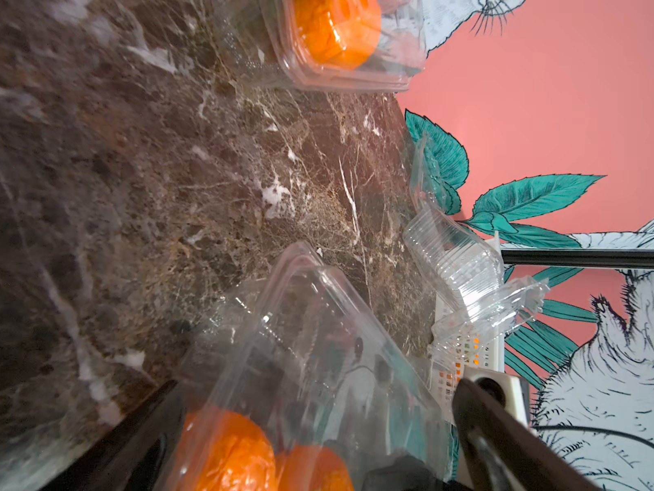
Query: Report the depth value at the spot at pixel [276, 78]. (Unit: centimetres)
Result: Maybe 18.0 centimetres.
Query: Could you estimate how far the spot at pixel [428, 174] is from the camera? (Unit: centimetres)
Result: Approximately 49.1 centimetres.
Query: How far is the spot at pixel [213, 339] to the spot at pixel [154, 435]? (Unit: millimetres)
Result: About 68 millimetres apart.
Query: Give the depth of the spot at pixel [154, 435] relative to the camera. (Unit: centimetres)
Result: I'd say 7.8 centimetres.
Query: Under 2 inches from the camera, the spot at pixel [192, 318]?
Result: no
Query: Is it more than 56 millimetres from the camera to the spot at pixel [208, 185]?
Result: yes
